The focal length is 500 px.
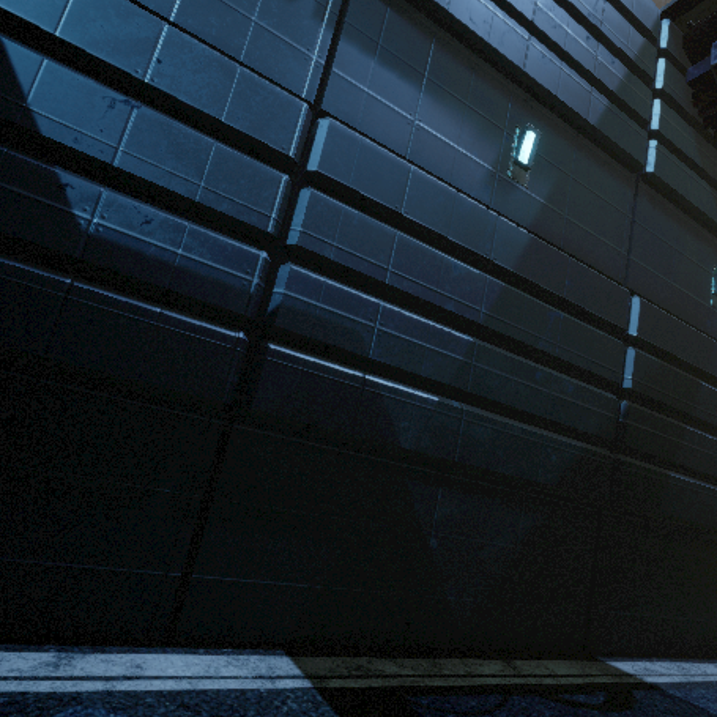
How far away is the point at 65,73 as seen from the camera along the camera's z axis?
484cm

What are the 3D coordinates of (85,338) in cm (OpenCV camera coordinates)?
(-239, -18, 467)

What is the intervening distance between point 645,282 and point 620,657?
6.36 meters

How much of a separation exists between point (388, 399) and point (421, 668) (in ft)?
9.97

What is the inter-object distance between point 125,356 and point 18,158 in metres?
1.88

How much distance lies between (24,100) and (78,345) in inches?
85.8

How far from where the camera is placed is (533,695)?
5.32m

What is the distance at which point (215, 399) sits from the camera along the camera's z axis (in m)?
5.10

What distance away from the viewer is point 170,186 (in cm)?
514

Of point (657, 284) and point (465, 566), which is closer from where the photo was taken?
point (465, 566)

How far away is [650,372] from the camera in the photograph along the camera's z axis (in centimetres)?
835

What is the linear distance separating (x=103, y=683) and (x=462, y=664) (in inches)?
155

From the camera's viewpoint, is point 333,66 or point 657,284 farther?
point 657,284

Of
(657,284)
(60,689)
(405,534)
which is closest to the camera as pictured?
(60,689)

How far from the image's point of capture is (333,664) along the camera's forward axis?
519cm

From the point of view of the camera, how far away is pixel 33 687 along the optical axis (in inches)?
147

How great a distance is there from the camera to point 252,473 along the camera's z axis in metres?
5.39

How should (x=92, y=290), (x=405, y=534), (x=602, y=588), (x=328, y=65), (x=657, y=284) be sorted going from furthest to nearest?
(x=657, y=284) > (x=602, y=588) > (x=328, y=65) > (x=405, y=534) > (x=92, y=290)

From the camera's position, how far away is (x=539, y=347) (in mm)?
7203

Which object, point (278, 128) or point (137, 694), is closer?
point (137, 694)

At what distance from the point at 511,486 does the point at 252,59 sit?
247 inches

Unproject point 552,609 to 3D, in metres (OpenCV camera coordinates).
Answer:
(2.84, 3.66, 7.07)

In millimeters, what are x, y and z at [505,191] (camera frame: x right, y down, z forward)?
(2221, -2508, 7502)
